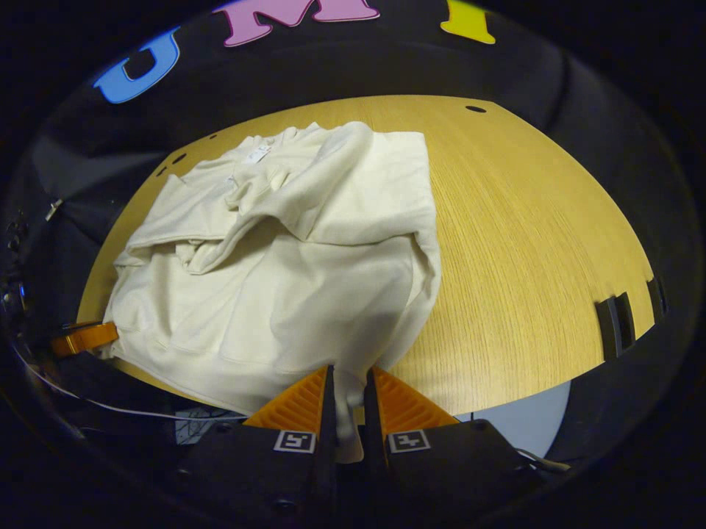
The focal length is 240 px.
| pixel 166,174 distance from lens (inches) | 18.7 |
| true distance pixel 421,421 to pixel 301,422 (inches) | 2.1 |
| pixel 296,120 distance from viewpoint (inches) | 18.8 |
| pixel 421,421 depth from viewpoint (inches) | 3.1 |
| camera distance difference pixel 330,93 vs pixel 232,338 (inches) | 13.0 |
| closest between pixel 301,422 and pixel 472,379 | pixel 301,422 |
| pixel 296,120 ↔ pixel 472,379 distance (inches) | 25.8 |
| true distance pixel 330,93 to pixel 232,338 (inches) | 28.6 |
